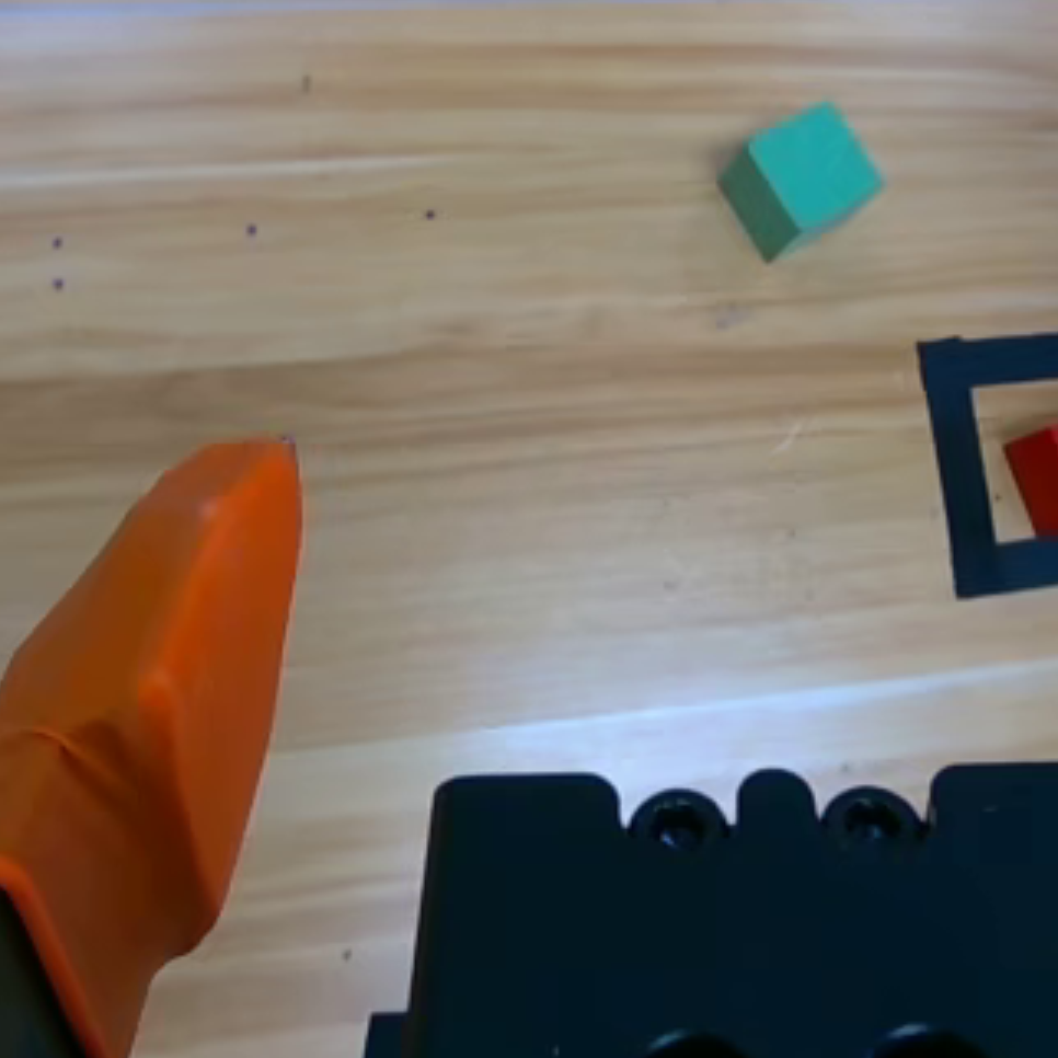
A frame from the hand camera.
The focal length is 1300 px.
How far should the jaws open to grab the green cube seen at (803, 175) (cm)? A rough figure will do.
5 cm
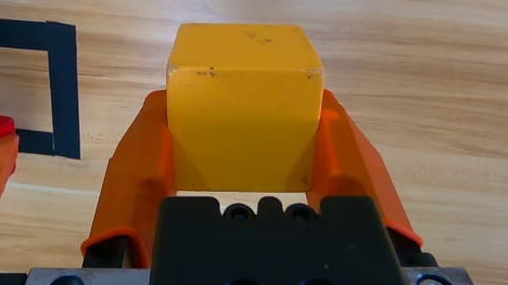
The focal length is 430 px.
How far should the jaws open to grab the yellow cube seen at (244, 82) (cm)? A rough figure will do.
4 cm
